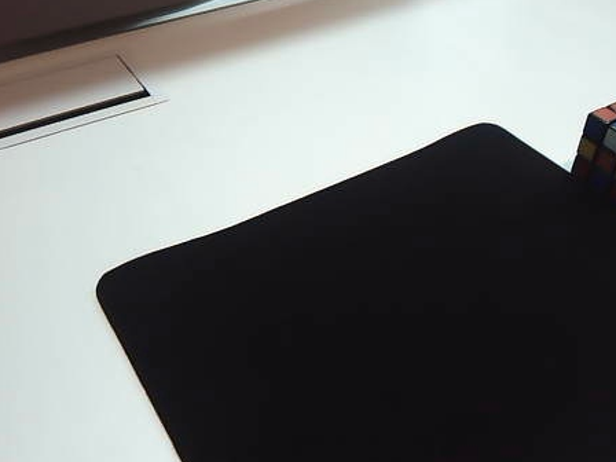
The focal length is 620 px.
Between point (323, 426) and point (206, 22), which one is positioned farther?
point (206, 22)

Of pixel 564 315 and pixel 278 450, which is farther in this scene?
pixel 564 315

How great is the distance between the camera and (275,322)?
1.305ft

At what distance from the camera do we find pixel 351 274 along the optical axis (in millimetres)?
426

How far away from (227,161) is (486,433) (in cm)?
30.6

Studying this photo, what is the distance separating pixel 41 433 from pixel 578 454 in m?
0.29

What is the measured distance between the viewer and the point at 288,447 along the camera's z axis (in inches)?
13.17

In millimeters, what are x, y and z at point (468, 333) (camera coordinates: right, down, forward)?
(101, 64, 384)

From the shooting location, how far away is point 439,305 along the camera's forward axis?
0.40 m

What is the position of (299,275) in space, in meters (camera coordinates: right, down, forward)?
(-0.006, 0.031, 0.427)

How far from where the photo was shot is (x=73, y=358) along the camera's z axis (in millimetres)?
388

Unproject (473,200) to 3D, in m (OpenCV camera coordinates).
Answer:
(0.129, -0.024, 0.478)

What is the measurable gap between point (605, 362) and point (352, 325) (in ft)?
0.51

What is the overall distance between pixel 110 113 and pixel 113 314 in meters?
0.24

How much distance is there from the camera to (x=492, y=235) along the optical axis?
0.45 metres

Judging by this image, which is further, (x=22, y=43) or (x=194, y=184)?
(x=22, y=43)

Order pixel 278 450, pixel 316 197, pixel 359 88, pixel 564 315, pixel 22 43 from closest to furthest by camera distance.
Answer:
1. pixel 278 450
2. pixel 564 315
3. pixel 316 197
4. pixel 359 88
5. pixel 22 43

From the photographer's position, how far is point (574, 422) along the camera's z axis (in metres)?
0.34

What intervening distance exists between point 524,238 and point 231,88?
31.9 cm

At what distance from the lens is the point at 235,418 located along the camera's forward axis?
34.9 centimetres

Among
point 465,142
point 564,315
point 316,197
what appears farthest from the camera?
point 465,142

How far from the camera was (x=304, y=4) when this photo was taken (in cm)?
75.1

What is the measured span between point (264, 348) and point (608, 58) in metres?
0.50
